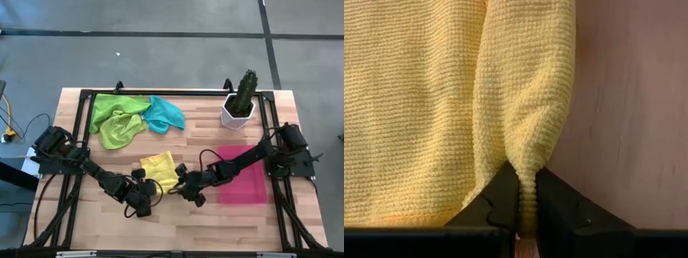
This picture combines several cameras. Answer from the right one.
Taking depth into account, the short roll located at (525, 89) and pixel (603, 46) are 1.5 inches apart.
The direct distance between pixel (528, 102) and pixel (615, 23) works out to 2.1 inches.
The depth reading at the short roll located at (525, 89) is 3.7 inches.
